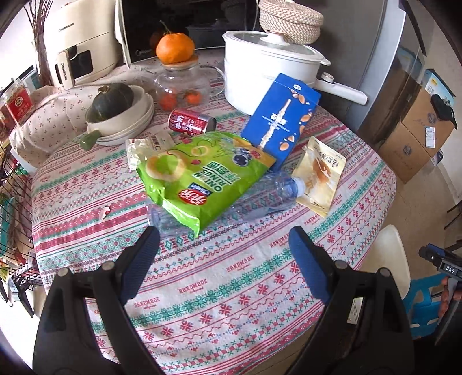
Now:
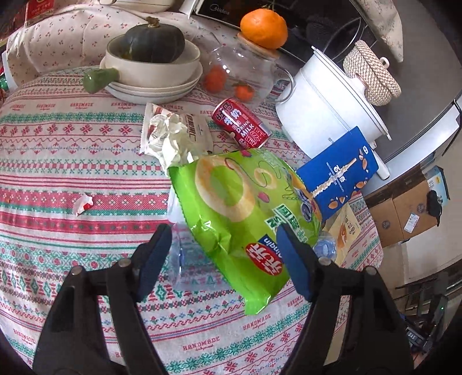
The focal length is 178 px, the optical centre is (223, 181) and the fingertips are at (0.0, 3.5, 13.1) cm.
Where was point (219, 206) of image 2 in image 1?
[160, 176]
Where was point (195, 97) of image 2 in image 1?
[157, 120]
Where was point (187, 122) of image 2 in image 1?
[151, 140]
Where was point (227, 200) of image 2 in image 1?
[166, 172]
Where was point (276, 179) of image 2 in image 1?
[210, 148]
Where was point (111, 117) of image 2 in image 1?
[108, 159]
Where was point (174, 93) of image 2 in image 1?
[140, 125]
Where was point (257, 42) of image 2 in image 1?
[173, 62]
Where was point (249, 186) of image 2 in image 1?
[183, 159]
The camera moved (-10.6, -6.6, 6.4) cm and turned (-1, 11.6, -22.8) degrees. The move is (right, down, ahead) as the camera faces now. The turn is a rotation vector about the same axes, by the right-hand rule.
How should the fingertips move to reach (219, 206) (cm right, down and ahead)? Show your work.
Match in image 1: (160, 176)
Lens distortion: small
With the camera's turn undone = (160, 176) rotated by (1, -11.6, 22.8) degrees = (125, 138)
Disparity in x = 125 - 219 = -94 px
Pixels from centre = 125 - 223 = -98 px
Depth = (focal length · move right - pixels from centre · move ahead) / disparity = (178 · (-10.6) - (-98) · 6.4) / (-94) = (-1886.8 - (-627.2)) / (-94) = -1259.6 / (-94) = 13.4 cm
Right of the camera = (x - centre x) · depth / focal length = (219 - 223) · 13.4 / 178 = -0.3 cm
Down from the camera = (y - centre y) · depth / focal length = (206 - 181) · 13.4 / 178 = 1.9 cm
From the fingertips = (right, down, depth) - fingertips = (-0.3, 1.9, 13.4) - (0.0, 3.5, 13.1) = (-0.3, -1.6, 0.3) cm
Between the fingers? maybe
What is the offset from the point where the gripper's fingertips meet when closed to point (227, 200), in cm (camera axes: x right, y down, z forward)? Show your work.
Match in image 1: (166, 172)
Lens distortion: small
With the camera's turn undone = (166, 172) rotated by (1, -11.6, 22.8) degrees = (133, 137)
Disparity in x = 133 - 227 = -94 px
Pixels from centre = 133 - 223 = -90 px
Depth = (focal length · move right - pixels from centre · move ahead) / disparity = (178 · (-10.6) - (-90) · 6.4) / (-94) = (-1886.8 - (-576)) / (-94) = -1310.8 / (-94) = 13.9 cm
Right of the camera = (x - centre x) · depth / focal length = (227 - 223) · 13.9 / 178 = 0.3 cm
Down from the camera = (y - centre y) · depth / focal length = (200 - 181) · 13.9 / 178 = 1.5 cm
From the fingertips = (right, down, depth) - fingertips = (0.3, 1.5, 13.9) - (0.0, 3.5, 13.1) = (0.3, -2.0, 0.8) cm
Between the fingers? maybe
